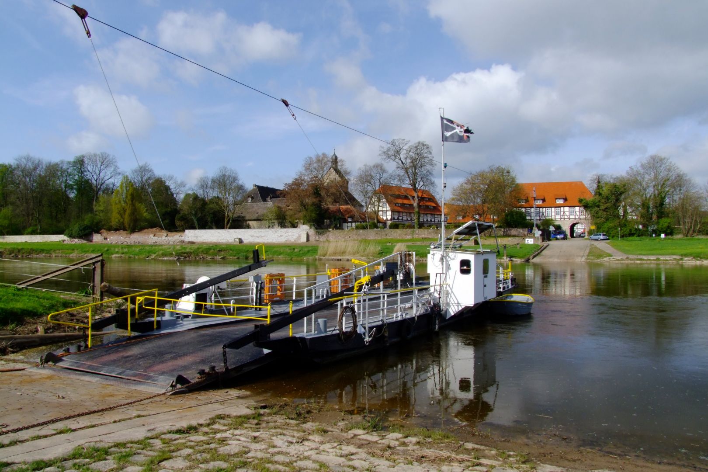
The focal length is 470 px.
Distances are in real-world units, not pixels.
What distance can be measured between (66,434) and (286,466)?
127 inches

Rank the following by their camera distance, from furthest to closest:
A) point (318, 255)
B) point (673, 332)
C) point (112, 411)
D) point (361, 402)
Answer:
point (318, 255), point (673, 332), point (361, 402), point (112, 411)

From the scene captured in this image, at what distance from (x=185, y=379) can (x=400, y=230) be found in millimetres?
62997

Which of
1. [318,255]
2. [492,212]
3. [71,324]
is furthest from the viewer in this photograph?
[492,212]

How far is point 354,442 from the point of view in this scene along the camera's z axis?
6859 millimetres

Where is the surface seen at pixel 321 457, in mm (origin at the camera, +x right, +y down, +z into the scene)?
(-414, 2858, 6082)

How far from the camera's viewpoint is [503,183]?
231 feet

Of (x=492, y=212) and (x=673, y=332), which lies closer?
(x=673, y=332)

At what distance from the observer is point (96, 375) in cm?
970

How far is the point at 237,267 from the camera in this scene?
149 ft

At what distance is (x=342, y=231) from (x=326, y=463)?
6695 cm

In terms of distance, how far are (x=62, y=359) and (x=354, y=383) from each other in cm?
653

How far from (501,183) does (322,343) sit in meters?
63.9

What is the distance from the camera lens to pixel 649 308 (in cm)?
2212

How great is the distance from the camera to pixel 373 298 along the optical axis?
1842cm

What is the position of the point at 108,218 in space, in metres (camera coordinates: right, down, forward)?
(-40.82, -2.94, 78.50)

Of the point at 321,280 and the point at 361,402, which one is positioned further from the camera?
the point at 321,280

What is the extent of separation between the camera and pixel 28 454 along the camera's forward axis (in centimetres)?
565

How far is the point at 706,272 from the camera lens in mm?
38344

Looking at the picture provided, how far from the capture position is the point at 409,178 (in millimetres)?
72188

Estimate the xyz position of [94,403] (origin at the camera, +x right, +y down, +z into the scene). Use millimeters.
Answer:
(-4453, 2877, 8102)

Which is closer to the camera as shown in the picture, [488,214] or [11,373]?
[11,373]

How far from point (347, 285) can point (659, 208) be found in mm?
71799
